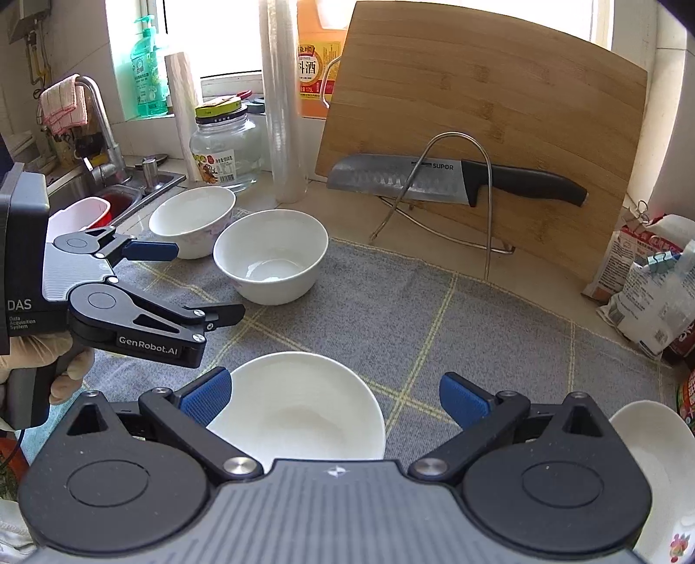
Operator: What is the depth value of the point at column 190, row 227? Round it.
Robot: Looks like 40 centimeters.
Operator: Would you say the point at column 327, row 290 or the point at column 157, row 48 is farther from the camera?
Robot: The point at column 157, row 48 is the farther one.
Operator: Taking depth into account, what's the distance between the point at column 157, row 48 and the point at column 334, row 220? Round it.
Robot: Just about 65 centimeters.
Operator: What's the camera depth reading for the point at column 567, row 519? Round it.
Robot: Approximately 3 centimeters.
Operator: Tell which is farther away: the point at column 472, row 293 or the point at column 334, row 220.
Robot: The more distant is the point at column 334, row 220.
